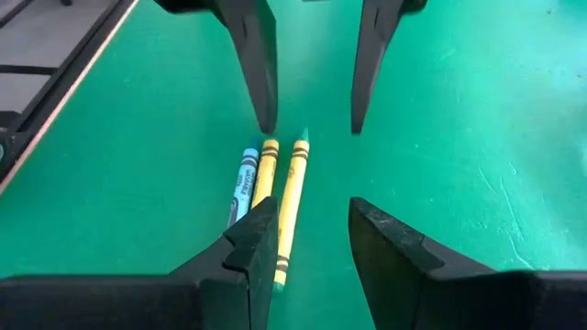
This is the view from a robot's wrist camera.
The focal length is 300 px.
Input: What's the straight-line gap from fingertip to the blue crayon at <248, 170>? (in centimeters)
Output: 5.9
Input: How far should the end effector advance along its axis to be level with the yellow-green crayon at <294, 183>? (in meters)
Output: 0.043
